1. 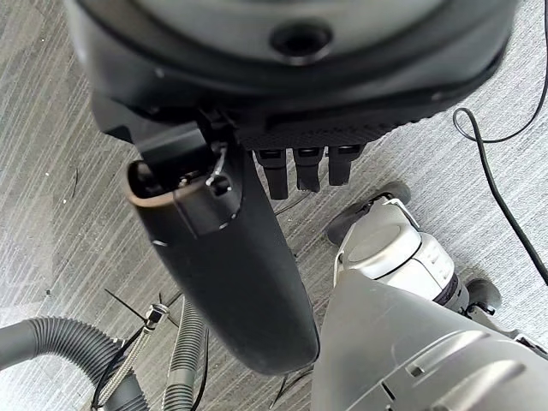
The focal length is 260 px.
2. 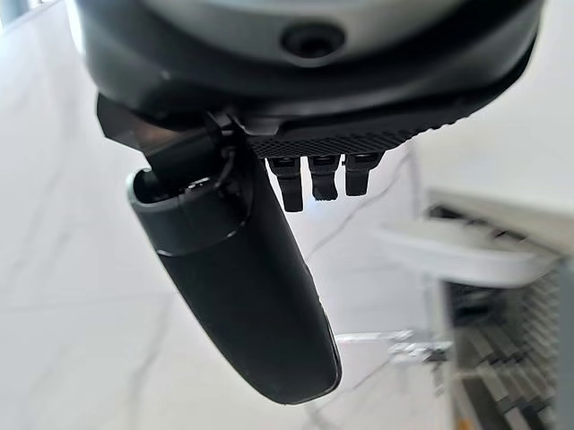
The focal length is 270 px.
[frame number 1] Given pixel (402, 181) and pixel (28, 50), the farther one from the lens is pixel (28, 50).
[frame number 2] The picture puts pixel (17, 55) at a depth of 31.0 inches.
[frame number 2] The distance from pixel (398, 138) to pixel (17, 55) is 47.4 inches.
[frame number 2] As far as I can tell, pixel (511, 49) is 1.6 inches from the camera.
